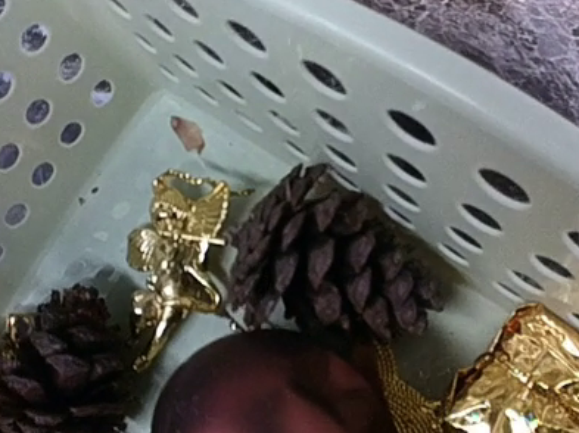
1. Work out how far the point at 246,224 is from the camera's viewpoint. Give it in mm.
116
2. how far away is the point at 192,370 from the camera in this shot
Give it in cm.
9.6
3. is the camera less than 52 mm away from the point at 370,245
no
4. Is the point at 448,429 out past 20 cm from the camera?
no
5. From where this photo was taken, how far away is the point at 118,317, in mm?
139
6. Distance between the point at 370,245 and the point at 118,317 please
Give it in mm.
77
